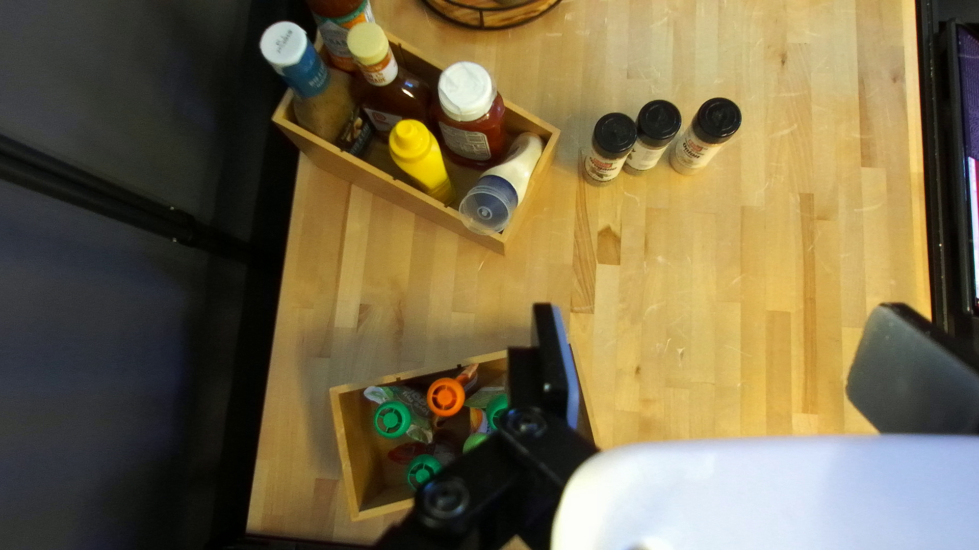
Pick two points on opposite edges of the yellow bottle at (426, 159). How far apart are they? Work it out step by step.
Actual size ≈ 4.0 cm
Edge pixels: (409, 174), (440, 149)
Size in the image = √((440 − 409)² + (174 − 149)²) = 40 px
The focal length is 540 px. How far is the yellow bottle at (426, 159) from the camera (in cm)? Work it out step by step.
Distance from the camera = focal length × actual size / size in the image = 540 × 4.0 / 40 = 54.0 cm
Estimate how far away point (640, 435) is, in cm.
60.6
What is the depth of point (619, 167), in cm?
60.1
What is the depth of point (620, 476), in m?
0.077
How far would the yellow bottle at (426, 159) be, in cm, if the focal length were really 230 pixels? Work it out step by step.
Distance from the camera = focal length × actual size / size in the image = 230 × 4.0 / 40 = 23.0 cm
